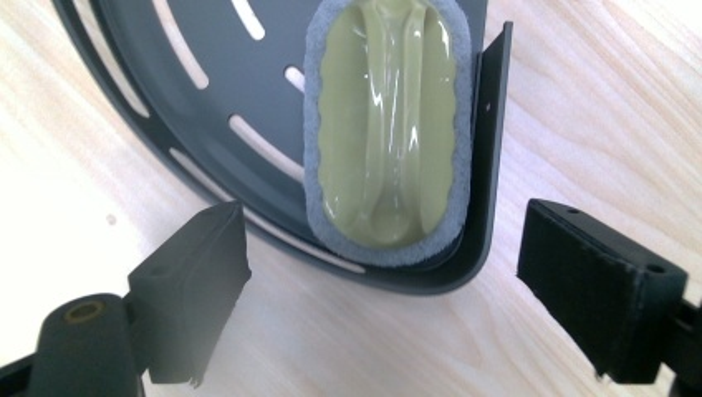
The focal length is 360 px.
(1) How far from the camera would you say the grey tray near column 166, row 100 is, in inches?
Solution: 7.6 in
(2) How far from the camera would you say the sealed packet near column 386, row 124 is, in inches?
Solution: 6.0 in
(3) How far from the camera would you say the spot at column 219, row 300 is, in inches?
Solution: 3.2 in
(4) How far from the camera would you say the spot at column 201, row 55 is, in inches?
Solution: 7.6 in
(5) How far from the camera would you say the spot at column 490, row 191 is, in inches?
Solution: 6.0 in
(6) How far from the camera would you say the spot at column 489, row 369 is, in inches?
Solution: 8.0 in
